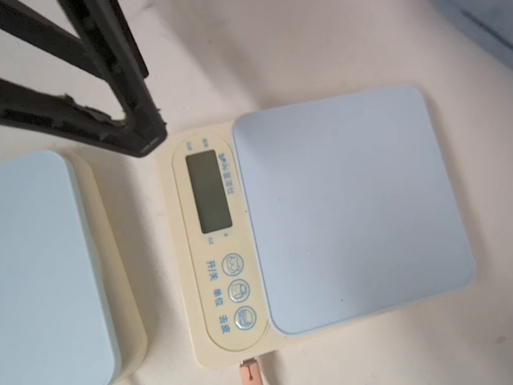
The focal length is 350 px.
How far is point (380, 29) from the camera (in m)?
0.271
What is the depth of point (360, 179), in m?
0.216
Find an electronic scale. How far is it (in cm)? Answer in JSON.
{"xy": [318, 233], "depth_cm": 20.5}
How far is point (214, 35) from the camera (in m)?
0.251
